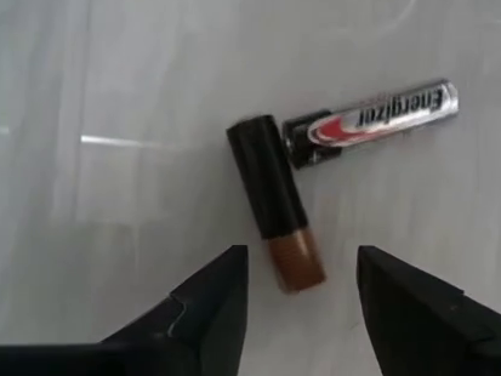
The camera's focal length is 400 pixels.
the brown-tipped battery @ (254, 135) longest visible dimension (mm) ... 50
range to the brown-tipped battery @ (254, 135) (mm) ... 109
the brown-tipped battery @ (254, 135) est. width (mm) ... 14
